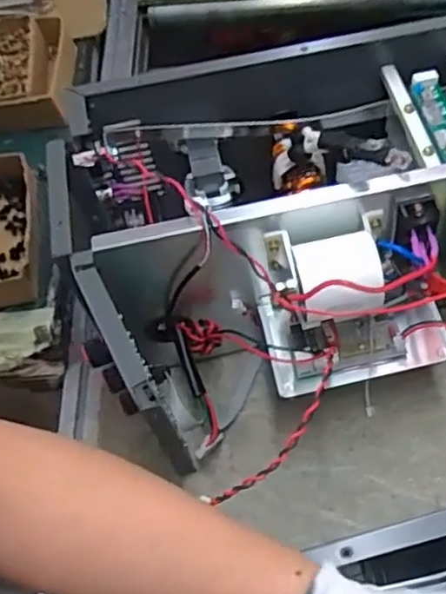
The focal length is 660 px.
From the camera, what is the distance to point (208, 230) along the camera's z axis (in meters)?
0.499

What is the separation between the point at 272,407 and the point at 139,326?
5.92 inches

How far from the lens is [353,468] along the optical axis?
1.945 feet

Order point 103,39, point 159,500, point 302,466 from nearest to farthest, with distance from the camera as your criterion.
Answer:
point 159,500 < point 302,466 < point 103,39

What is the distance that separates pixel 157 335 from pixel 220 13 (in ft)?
2.006

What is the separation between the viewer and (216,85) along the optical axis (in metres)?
0.619

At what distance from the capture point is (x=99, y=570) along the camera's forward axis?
0.323 meters

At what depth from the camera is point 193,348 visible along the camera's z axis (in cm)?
57.5

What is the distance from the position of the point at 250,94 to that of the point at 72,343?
0.301 m

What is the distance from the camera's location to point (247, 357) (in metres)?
0.662

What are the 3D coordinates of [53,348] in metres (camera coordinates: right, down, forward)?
(-0.166, 0.053, 0.678)

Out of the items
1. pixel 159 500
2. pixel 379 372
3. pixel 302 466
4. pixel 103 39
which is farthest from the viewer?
pixel 103 39

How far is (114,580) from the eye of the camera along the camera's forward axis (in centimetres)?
32.3

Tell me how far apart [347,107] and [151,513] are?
17.98 inches

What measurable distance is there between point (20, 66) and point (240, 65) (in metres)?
0.395

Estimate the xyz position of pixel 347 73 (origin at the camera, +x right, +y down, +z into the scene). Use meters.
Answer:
(0.118, -0.208, 0.614)

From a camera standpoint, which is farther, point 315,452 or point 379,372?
point 315,452

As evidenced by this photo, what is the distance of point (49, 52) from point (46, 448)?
2.318 feet

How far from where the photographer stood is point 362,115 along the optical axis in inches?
25.01

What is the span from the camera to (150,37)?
3.550 feet

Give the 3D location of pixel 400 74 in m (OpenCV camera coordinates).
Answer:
(0.169, -0.210, 0.617)

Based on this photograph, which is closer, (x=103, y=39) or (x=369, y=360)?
(x=369, y=360)

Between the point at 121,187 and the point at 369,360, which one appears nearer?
the point at 369,360
